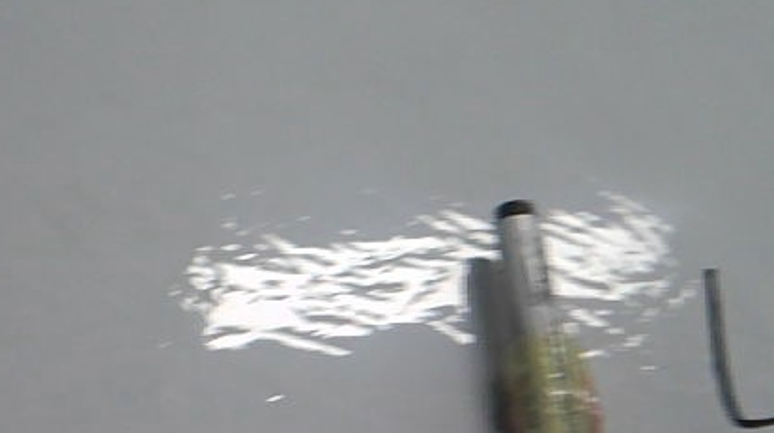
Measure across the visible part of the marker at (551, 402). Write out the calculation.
Real size ≈ 2.7 cm
Edge pixels: (508, 417), (593, 389)
Size in pixels = sqrt((593 - 508)^2 + (417 - 389)^2) = 89 px
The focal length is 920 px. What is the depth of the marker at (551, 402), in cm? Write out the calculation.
Distance = focal length * real size / size in pixels = 920 * 2.7 / 89 = 27.9 cm
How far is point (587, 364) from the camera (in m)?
0.314
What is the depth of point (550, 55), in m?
0.363
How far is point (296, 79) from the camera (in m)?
0.350
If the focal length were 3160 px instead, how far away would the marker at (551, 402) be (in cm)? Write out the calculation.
Distance = focal length * real size / size in pixels = 3160 * 2.7 / 89 = 95.9 cm
